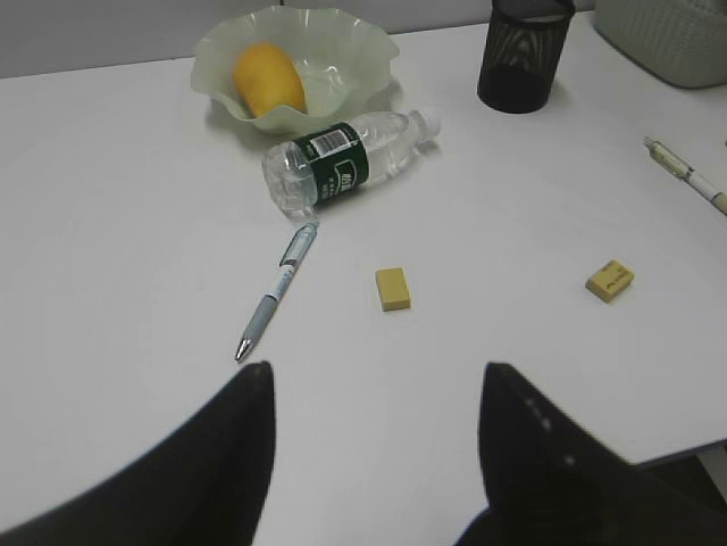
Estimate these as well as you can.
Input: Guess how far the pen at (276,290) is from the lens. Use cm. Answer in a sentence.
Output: The camera is separated from the pen at (276,290) by 42.8 centimetres.
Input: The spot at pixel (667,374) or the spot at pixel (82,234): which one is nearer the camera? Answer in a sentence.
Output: Of the two, the spot at pixel (667,374) and the spot at pixel (82,234), the one nearest the camera is the spot at pixel (667,374).
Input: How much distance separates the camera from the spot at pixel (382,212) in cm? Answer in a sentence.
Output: Looking through the camera, the spot at pixel (382,212) is about 49.9 centimetres away.
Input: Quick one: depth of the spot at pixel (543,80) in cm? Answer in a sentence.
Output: The estimated depth of the spot at pixel (543,80) from the camera is 57.5 centimetres.
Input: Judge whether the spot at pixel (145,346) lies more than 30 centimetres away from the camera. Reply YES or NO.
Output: YES.
